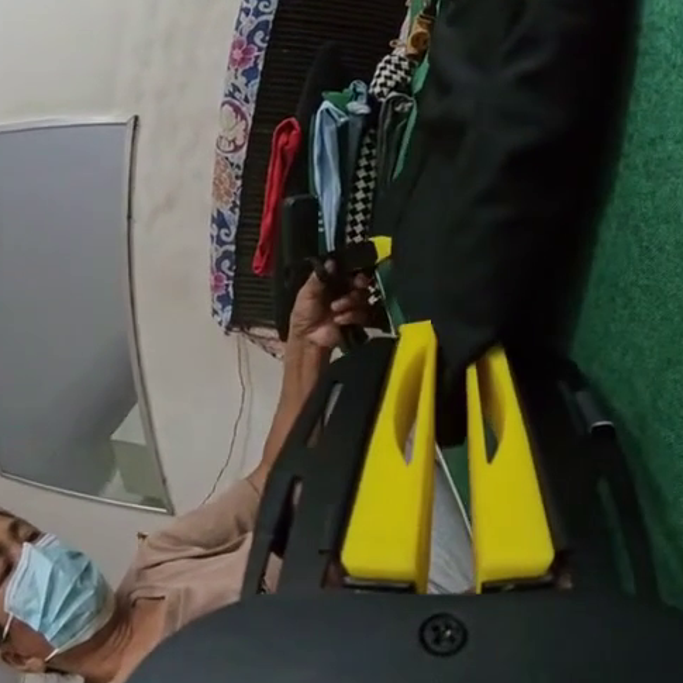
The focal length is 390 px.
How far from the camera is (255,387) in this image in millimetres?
1764

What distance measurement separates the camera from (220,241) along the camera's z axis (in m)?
1.371

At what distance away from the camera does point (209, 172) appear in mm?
1379

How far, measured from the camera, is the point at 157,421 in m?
1.908

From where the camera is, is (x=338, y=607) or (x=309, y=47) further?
(x=309, y=47)

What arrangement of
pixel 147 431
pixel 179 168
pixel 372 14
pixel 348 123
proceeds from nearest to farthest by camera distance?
pixel 348 123 < pixel 372 14 < pixel 179 168 < pixel 147 431

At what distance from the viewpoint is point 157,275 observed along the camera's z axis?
1571mm

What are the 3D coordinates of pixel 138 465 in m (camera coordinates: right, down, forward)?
(-1.165, 0.669, 2.087)

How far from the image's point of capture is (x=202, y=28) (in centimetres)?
115.0

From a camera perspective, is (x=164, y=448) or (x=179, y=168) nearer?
(x=179, y=168)

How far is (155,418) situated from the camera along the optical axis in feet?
6.238

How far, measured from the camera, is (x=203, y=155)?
135.5cm

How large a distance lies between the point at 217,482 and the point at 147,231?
1287 mm

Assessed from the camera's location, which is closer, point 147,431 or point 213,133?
point 213,133

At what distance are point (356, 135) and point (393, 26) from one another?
71.1 centimetres

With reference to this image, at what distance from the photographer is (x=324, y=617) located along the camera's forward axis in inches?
1.94

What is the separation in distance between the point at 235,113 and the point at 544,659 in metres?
1.417

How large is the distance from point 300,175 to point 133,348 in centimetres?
136.6

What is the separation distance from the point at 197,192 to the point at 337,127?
37.89 inches

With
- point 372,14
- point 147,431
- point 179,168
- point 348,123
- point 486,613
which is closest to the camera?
point 486,613

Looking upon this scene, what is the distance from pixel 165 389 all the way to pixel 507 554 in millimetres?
1967

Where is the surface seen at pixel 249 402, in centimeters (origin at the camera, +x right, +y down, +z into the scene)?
(-41.9, 26.8, 179.9)

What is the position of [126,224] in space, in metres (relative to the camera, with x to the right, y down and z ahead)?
(-0.882, -0.444, 1.477)
